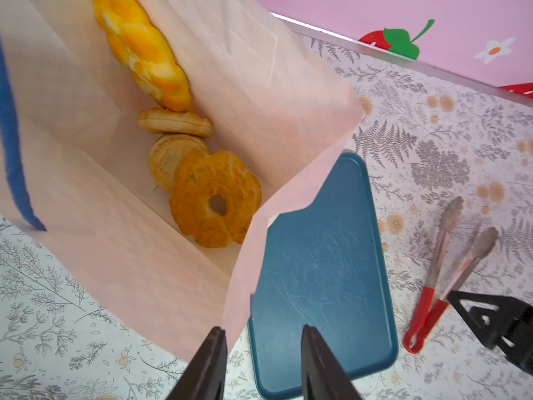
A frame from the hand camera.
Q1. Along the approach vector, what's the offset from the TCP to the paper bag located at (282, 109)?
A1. approx. 0.137 m

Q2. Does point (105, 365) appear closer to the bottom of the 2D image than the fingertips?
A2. yes

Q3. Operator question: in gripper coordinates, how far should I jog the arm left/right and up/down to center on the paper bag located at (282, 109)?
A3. right by 0.013 m, up by 0.072 m

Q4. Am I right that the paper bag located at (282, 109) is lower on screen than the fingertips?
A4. no

